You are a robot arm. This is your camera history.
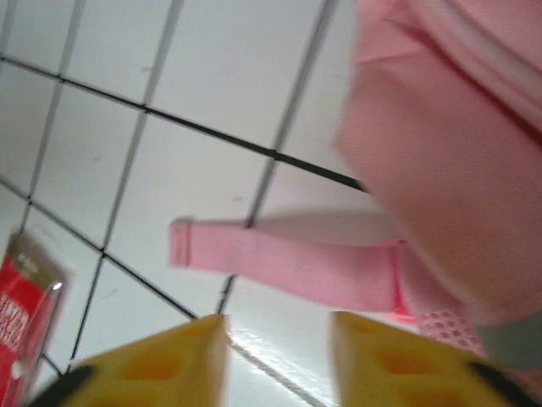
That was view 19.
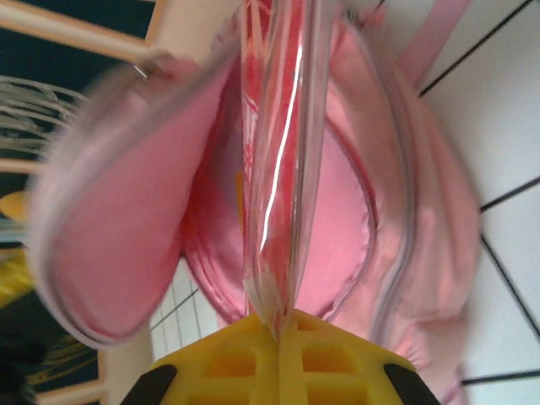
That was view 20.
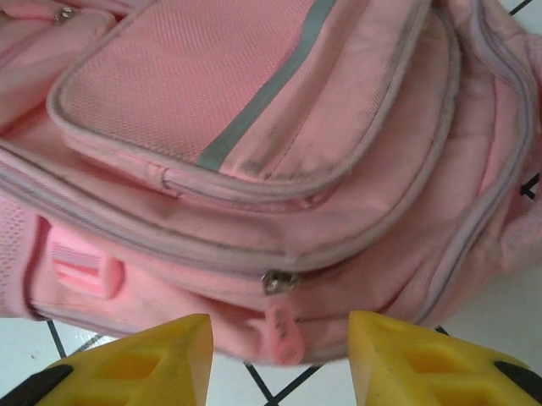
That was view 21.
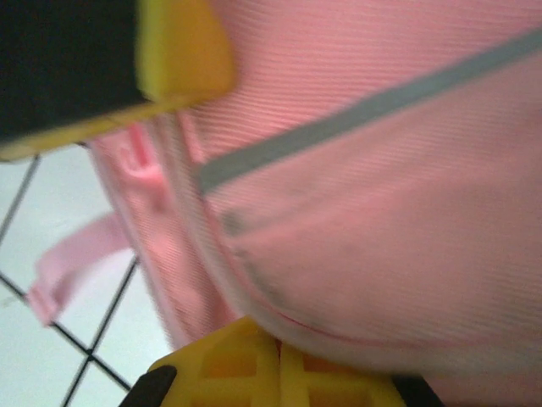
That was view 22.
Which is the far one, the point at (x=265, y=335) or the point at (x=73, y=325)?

The point at (x=73, y=325).

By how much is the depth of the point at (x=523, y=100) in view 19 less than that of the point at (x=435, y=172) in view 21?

0.034 m.

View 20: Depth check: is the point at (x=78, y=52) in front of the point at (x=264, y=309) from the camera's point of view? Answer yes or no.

No.

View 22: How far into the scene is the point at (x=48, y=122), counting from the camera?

0.062 m.

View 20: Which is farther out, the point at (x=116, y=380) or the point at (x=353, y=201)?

The point at (x=116, y=380).

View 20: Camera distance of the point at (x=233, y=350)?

0.071 m.

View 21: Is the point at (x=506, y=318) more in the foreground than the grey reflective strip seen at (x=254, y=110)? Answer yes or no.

No.

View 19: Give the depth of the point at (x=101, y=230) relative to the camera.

0.226 m.

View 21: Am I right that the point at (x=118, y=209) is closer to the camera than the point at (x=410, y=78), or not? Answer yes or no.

Yes.

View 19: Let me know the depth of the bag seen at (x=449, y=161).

0.128 m.

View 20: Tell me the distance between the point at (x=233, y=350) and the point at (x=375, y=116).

0.225 m.

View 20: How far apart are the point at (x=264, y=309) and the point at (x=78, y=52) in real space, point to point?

0.579 m.

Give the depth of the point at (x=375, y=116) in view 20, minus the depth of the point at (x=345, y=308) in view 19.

0.105 m.

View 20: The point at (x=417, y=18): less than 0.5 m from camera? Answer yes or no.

Yes.

